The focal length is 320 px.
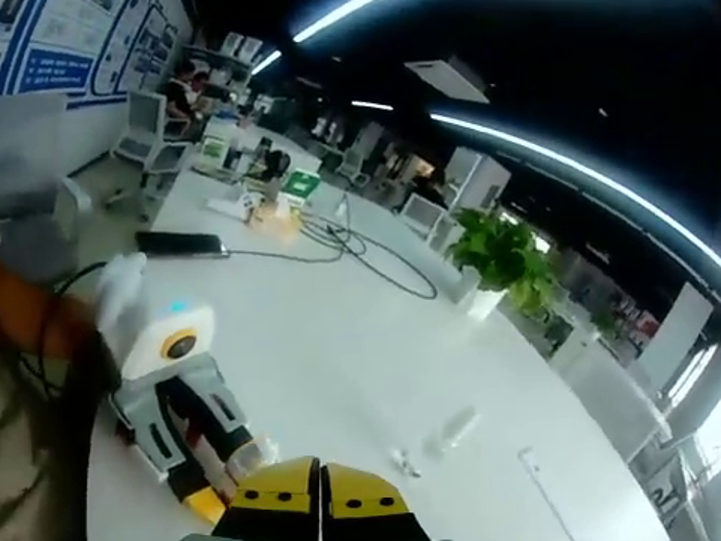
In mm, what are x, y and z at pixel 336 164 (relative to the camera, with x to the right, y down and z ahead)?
(-367, -1785, 5118)

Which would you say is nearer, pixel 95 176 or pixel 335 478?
pixel 335 478

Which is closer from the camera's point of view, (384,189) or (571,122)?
(571,122)

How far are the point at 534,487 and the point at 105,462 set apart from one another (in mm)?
554

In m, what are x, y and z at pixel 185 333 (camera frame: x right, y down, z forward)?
(-0.105, 0.036, 0.168)

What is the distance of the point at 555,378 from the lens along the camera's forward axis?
896mm

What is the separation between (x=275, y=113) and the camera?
16.310ft

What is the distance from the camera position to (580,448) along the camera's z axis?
0.547 meters

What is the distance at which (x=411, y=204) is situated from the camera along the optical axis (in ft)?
11.013

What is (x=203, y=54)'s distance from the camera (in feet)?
11.677

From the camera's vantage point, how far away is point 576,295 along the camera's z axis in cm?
404.0

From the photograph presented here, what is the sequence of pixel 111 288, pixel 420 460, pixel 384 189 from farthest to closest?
pixel 384 189 > pixel 420 460 > pixel 111 288

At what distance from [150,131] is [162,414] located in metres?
2.304

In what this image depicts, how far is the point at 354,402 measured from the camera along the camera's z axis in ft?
1.192

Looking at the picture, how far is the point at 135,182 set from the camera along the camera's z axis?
240.1 centimetres

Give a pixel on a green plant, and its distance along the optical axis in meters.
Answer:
[502,258], 0.788 meters

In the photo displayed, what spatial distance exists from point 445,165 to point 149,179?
428.2cm

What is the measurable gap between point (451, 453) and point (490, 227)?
2.025 feet

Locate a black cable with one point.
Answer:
[360, 246]
